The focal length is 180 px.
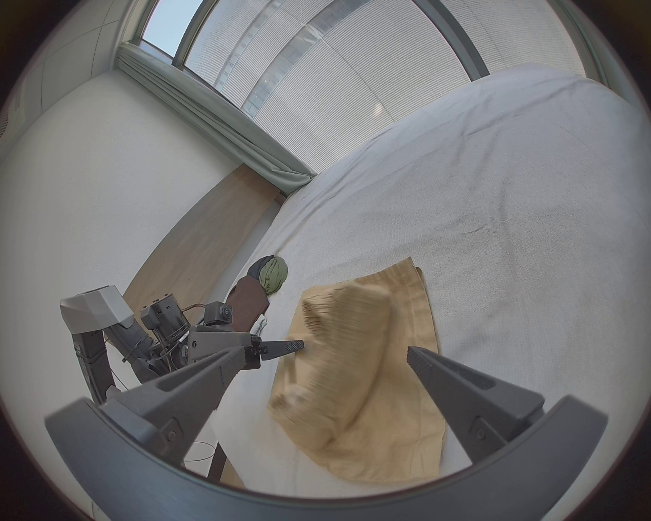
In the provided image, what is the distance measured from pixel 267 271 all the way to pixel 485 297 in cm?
53.8

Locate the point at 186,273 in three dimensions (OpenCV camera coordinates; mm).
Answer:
(-748, 64, 802)

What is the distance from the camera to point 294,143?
1.15 metres

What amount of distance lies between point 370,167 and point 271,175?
0.89 metres

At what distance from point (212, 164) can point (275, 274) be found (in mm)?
1170

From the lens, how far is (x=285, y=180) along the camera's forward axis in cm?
122.3

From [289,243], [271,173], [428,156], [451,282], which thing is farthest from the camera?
[271,173]

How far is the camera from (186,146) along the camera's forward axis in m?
0.94

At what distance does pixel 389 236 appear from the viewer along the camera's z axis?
0.30 meters

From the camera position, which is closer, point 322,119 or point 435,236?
point 435,236

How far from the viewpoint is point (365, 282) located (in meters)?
0.26

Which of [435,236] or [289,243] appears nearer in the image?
[435,236]

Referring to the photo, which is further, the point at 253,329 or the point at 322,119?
the point at 322,119

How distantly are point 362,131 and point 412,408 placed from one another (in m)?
1.35

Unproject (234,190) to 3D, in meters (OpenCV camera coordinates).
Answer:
(-0.644, -0.511, 1.124)

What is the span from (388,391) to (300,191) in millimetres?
1206

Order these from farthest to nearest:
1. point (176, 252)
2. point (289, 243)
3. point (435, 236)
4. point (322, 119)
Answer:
point (322, 119) > point (176, 252) > point (289, 243) > point (435, 236)

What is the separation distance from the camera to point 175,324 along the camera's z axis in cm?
19.3

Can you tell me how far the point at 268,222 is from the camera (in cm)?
126.7

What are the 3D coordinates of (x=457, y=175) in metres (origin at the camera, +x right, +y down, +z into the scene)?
(0.243, -0.157, 0.254)

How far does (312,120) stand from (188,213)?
1.01 meters

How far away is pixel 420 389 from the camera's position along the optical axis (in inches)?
5.15

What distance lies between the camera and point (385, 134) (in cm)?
73.4
